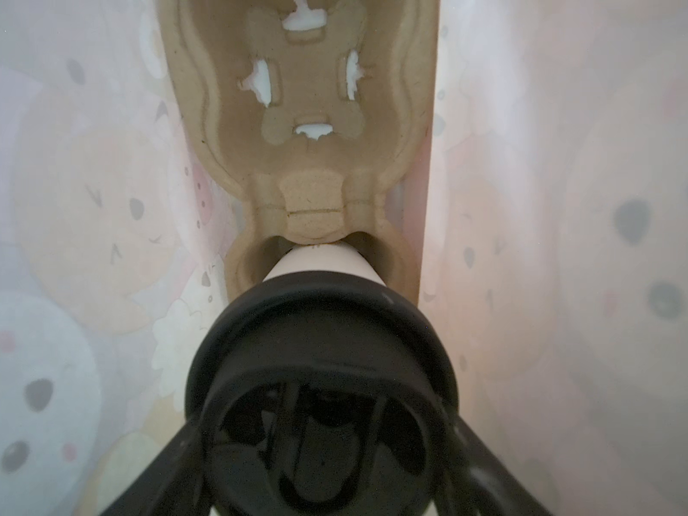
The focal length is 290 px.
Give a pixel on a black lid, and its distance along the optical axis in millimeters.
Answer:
(323, 348), 71 millimeters

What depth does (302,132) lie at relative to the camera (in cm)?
15.0

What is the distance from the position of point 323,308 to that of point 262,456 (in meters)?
0.04

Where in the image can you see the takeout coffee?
(323, 268)

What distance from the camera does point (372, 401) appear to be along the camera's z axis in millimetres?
74

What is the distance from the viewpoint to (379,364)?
7.1 cm

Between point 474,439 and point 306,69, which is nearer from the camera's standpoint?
point 474,439

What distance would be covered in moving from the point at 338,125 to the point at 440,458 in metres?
0.13

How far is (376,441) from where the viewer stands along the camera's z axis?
3.03 inches

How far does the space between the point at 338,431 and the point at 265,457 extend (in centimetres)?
2.0

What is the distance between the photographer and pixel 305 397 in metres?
0.07

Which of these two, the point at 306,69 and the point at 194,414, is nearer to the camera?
the point at 194,414

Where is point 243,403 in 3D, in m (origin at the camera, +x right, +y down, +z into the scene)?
(-0.026, 0.034, 0.073)

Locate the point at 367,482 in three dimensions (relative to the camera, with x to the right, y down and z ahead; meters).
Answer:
(0.006, 0.055, 0.079)

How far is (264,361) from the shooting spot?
70 mm

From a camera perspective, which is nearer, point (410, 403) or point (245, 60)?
point (410, 403)

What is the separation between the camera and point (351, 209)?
14.3cm

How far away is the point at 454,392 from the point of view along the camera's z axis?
0.09 meters

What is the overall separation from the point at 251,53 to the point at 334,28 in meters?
0.04
